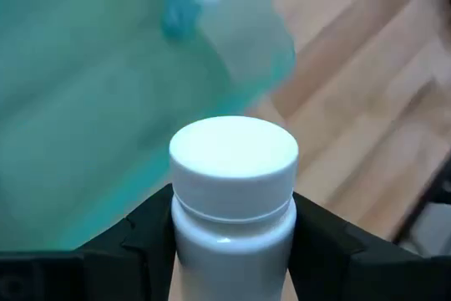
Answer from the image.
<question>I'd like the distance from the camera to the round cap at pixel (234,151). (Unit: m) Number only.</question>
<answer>0.07</answer>
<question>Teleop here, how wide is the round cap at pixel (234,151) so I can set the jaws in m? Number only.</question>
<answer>0.03</answer>
